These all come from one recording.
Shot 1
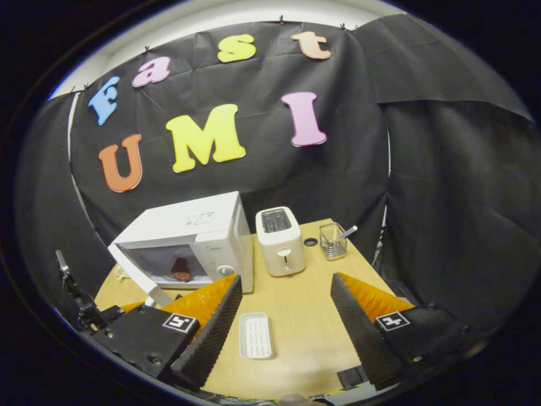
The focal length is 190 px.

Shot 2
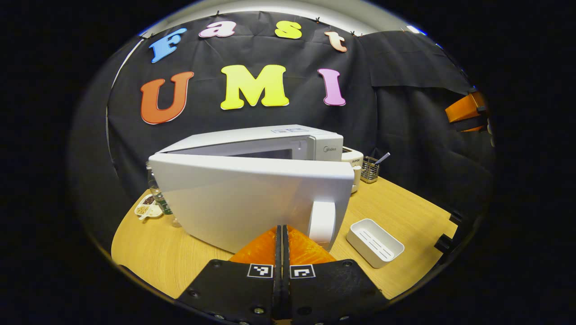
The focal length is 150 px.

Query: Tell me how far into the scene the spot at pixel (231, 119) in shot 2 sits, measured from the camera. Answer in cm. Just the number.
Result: 62.0
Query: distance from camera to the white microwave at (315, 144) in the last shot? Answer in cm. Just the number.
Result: 28.0
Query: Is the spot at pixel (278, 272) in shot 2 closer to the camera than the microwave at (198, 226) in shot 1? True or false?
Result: true
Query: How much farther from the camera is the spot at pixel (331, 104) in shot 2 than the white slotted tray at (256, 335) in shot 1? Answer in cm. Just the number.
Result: 45.4
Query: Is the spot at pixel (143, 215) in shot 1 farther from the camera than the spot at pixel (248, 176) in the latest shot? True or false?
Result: true
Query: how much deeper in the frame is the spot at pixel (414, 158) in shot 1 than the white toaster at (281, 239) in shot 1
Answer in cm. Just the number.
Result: 17.3
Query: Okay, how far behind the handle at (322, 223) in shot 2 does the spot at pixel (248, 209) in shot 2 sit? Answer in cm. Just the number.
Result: 3.8
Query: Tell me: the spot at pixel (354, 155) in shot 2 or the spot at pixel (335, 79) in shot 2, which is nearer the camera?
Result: spot at pixel (354, 155) in shot 2
